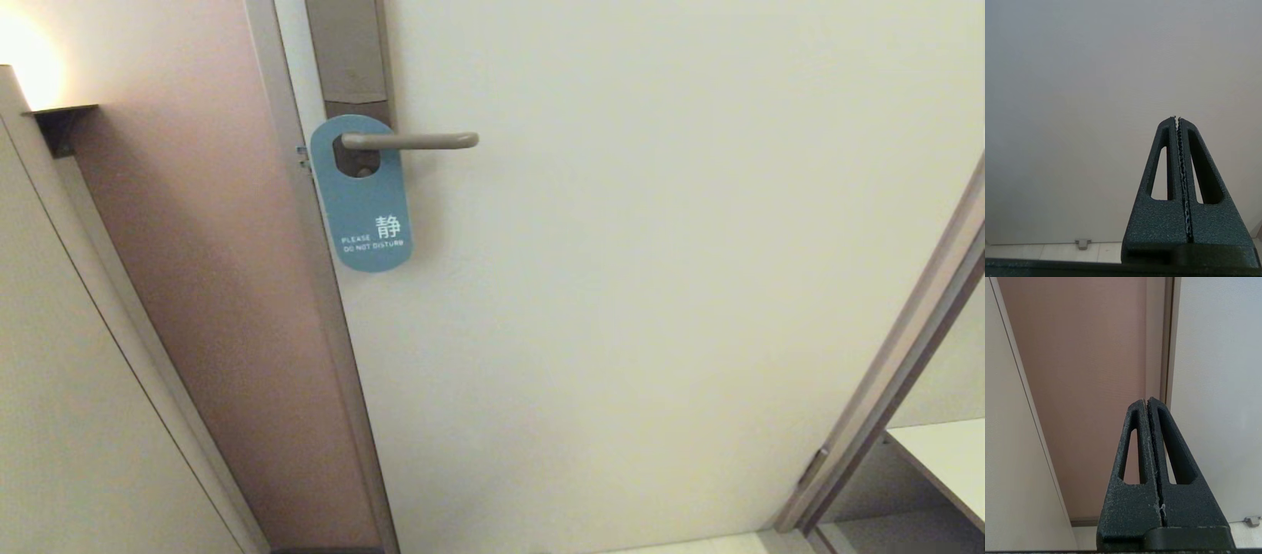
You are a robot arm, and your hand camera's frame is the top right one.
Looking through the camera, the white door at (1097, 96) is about 21.0 inches away.
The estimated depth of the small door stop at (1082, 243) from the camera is 33.6 inches.
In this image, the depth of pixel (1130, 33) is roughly 17.7 inches.
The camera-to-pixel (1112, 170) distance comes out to 25.8 inches.
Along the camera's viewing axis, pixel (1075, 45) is 18.6 inches out.
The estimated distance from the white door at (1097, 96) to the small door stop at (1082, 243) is 21.8 inches.
